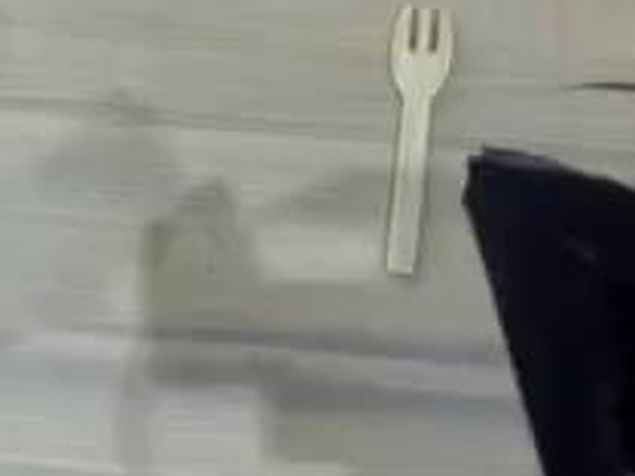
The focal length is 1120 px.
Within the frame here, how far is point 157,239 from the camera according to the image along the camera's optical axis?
1.540 feet

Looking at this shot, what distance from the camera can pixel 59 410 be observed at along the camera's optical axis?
0.467 meters

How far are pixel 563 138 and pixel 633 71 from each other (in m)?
0.042

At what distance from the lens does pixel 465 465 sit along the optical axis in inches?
18.93

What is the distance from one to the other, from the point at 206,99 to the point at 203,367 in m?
0.113

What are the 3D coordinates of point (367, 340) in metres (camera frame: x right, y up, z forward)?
(0.020, -0.042, 0.477)

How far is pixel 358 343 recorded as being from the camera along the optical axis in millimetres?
477

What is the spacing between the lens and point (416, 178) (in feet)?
1.559

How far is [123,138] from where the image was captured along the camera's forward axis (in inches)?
18.40

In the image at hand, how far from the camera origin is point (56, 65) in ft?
1.524

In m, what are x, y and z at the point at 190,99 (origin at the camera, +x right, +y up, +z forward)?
(-0.054, 0.059, 0.469)

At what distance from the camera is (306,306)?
47.5 cm

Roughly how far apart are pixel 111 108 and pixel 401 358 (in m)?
0.160

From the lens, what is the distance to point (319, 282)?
475mm

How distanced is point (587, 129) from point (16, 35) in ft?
0.807

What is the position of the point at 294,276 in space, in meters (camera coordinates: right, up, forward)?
(-0.010, -0.015, 0.474)

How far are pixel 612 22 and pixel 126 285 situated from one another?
234mm

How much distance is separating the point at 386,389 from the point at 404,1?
0.163m
